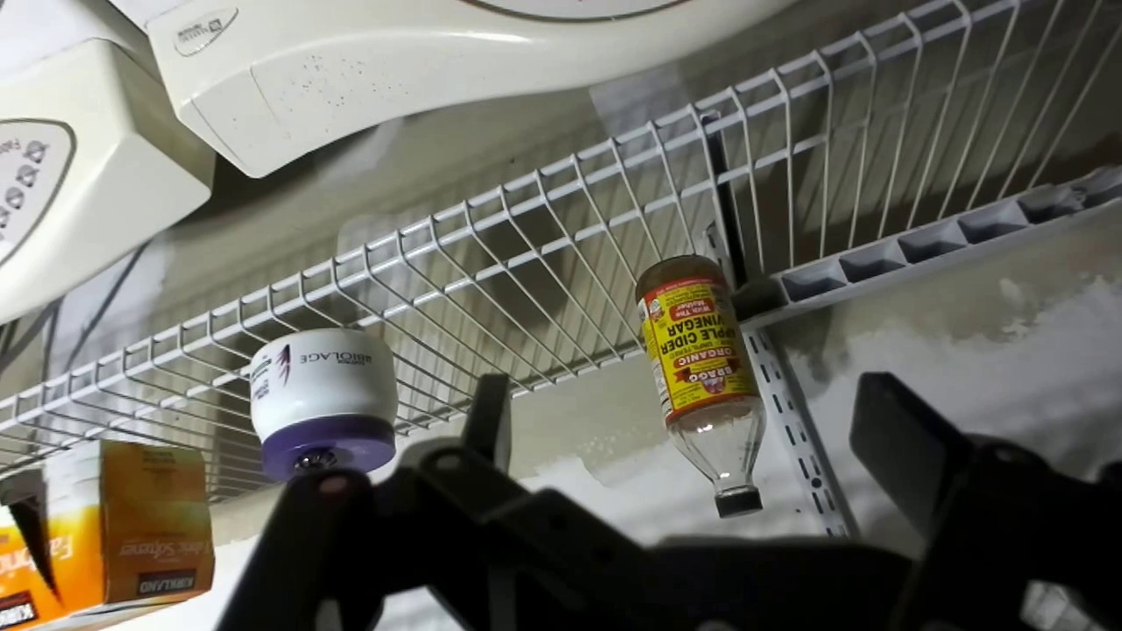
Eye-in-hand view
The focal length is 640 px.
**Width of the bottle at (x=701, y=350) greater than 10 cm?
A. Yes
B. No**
B.

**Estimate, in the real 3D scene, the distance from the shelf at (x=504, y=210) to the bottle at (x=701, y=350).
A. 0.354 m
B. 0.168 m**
B.

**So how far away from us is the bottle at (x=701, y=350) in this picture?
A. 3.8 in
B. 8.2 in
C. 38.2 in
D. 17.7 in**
D.

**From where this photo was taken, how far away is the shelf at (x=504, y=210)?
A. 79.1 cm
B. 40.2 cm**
B.

